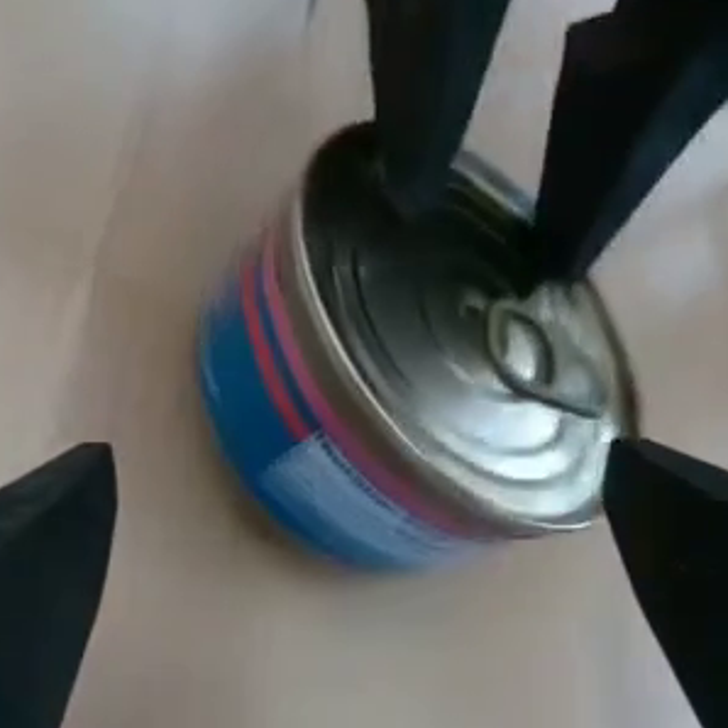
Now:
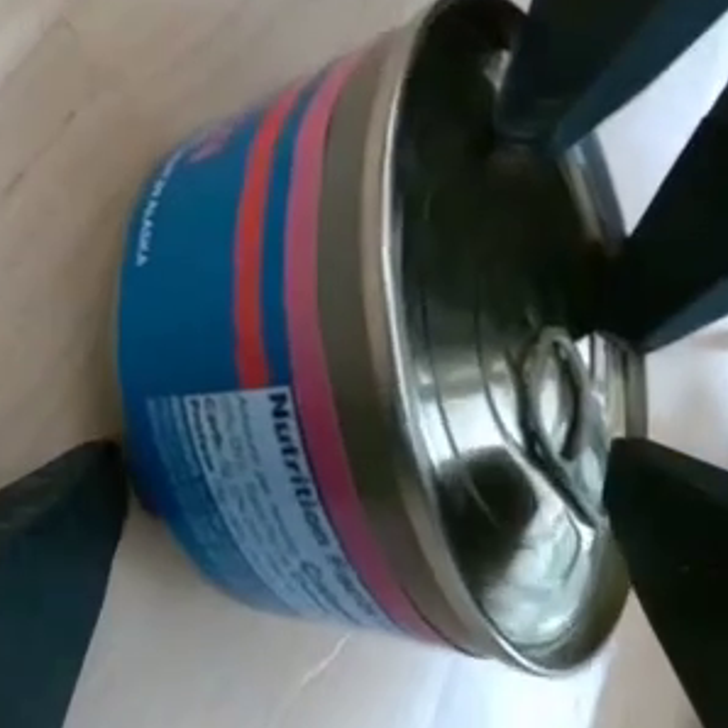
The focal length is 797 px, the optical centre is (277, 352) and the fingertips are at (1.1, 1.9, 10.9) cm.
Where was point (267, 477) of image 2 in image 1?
[343, 488]
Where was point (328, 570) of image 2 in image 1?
[408, 527]
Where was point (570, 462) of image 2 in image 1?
[552, 387]
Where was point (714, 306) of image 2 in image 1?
[610, 221]
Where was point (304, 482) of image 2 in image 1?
[360, 481]
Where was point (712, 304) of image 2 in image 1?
[606, 222]
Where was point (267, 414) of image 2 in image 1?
[319, 450]
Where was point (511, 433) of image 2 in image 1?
[495, 389]
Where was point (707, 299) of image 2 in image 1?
[599, 221]
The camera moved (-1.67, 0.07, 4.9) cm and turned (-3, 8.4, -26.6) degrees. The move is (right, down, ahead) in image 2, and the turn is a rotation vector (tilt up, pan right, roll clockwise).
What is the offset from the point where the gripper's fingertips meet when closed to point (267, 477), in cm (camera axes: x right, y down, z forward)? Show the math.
In image 1: (343, 488)
Lens distortion: small
With the camera's turn undone = (343, 488) rotated by (3, -8.4, 26.6) degrees = (172, 436)
Parallax in x = 172 − 267 = -95 px
Pixels from centre = 172 − 277 = -105 px
Depth = (focal length × move right − pixels from centre × move ahead) / parallax = (797 × (-1.67) − (-105) × 4.9) / (-95) = (-1330.99 − (-514.5)) / (-95) = -816.49 / (-95) = 8.6 cm
Right of the camera = (x − centre x) × depth / focal length = (267 − 277) × 8.6 / 797 = -0.1 cm
Down from the camera = (y − centre y) × depth / focal length = (477 − 352) × 8.6 / 797 = 1.3 cm
Offset = (right, down, depth) − fingertips = (-0.1, 1.3, 8.6) − (1.1, 1.9, 10.9) = (-1.2, -0.6, -2.3) cm
Would the fingertips close on that exact spot? maybe
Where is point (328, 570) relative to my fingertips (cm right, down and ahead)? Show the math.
In image 1: (408, 527)
Lens distortion: small
With the camera's turn undone = (408, 527) rotated by (3, -8.4, 26.6) degrees = (212, 497)
Parallax in x = 212 − 328 = -116 px
Pixels from centre = 212 − 277 = -65 px
Depth = (focal length × move right − pixels from centre × move ahead) / parallax = (797 × (-1.67) − (-65) × 4.9) / (-116) = (-1330.99 − (-318.5)) / (-116) = -1012.49 / (-116) = 8.7 cm
Right of the camera = (x − centre x) × depth / focal length = (328 − 277) × 8.7 / 797 = 0.6 cm
Down from the camera = (y − centre y) × depth / focal length = (570 − 352) × 8.7 / 797 = 2.4 cm
Offset = (right, down, depth) − fingertips = (0.6, 2.4, 8.7) − (1.1, 1.9, 10.9) = (-0.5, 0.5, -2.2) cm
Would the fingertips close on that exact spot? yes
